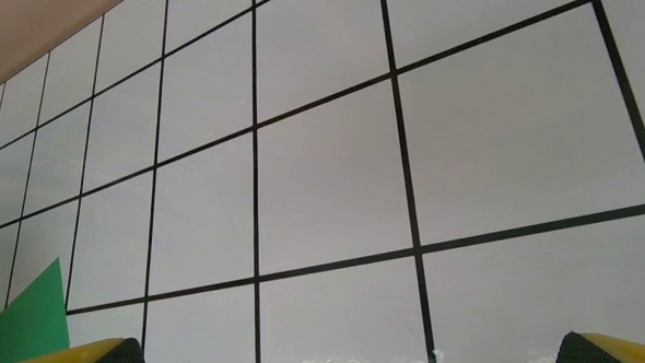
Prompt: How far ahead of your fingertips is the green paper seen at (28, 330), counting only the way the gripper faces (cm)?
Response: Something like 20.7 cm.

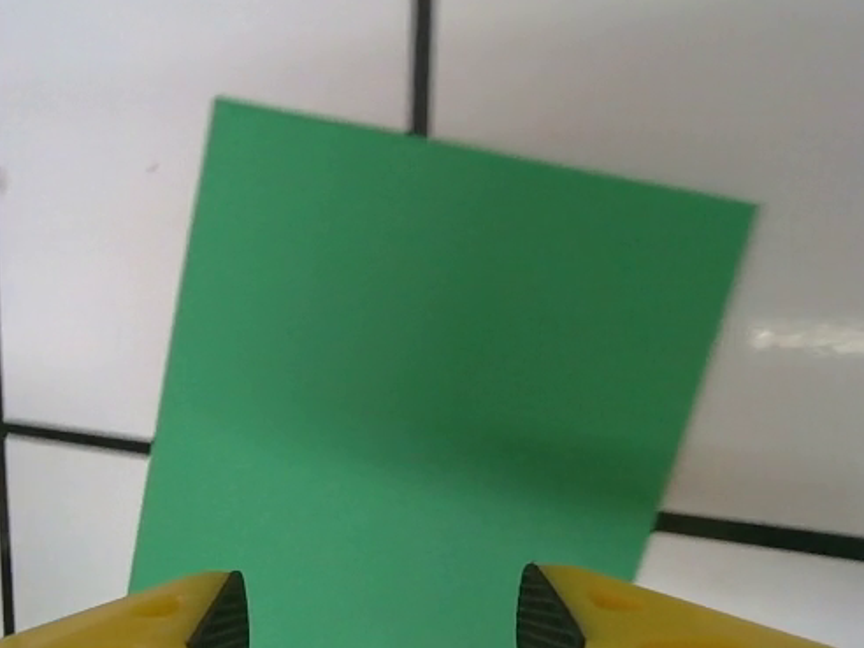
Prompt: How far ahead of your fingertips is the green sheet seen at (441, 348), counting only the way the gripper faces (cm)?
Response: Something like 4.0 cm.

